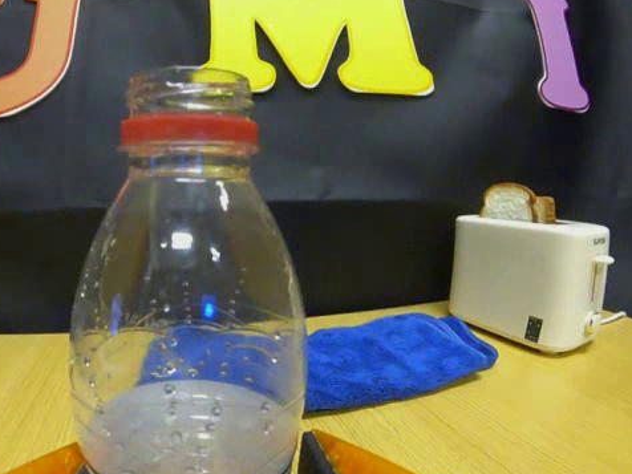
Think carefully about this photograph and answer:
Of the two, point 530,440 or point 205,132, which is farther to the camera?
point 530,440

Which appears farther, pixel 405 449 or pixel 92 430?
pixel 405 449

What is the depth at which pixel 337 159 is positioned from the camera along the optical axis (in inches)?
19.90

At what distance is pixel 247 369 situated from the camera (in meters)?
0.09

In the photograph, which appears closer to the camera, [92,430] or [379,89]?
[92,430]

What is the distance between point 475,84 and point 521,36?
0.459 feet

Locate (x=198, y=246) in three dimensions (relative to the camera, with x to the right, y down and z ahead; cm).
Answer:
(-2.6, 0.2, 9.0)

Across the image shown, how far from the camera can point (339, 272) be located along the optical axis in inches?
20.64

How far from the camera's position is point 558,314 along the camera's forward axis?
38.0 cm

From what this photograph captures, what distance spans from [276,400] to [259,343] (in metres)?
0.02

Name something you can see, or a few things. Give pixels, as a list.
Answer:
- clear water bottle (187,341)

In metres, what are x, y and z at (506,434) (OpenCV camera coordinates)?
(0.146, 0.151, 0.249)

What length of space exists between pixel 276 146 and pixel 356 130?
0.352 feet

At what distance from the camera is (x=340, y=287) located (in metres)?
0.53

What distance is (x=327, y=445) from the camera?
131 millimetres

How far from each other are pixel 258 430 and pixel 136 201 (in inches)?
2.76

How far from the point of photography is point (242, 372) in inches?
3.54

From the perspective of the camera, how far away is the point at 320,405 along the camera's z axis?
0.933ft
